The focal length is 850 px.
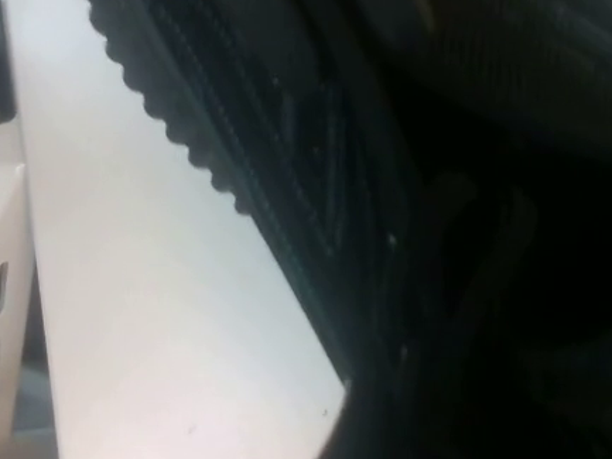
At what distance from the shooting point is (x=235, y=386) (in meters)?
0.382

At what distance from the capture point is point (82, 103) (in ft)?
1.465

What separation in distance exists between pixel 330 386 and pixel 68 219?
158 mm

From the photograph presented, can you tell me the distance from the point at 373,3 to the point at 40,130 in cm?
37.1

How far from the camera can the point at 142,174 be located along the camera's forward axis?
42.7 cm

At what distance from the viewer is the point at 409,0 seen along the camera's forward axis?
0.107 metres

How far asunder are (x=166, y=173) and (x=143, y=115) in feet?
0.116

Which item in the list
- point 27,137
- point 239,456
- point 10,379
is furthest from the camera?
point 10,379

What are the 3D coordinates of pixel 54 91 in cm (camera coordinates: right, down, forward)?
(-13.1, -7.2, 45.3)

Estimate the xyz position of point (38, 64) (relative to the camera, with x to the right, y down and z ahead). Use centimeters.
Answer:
(-14.1, -8.7, 46.0)

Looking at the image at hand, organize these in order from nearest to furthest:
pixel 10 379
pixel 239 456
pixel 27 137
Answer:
pixel 239 456 → pixel 27 137 → pixel 10 379

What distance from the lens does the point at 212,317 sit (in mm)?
395

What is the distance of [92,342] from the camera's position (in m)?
0.403

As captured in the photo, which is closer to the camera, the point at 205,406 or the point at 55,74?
the point at 205,406

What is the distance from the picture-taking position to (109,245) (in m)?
0.418

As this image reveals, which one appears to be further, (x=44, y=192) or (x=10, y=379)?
(x=10, y=379)

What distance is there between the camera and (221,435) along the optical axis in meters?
0.376

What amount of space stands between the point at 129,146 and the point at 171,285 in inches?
3.10

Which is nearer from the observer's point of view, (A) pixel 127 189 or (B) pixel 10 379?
(A) pixel 127 189

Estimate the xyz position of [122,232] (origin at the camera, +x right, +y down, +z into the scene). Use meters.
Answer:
(-0.090, 0.001, 0.418)

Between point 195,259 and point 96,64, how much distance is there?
12.4 cm

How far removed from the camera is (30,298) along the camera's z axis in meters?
0.528

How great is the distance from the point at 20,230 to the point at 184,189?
0.117 meters
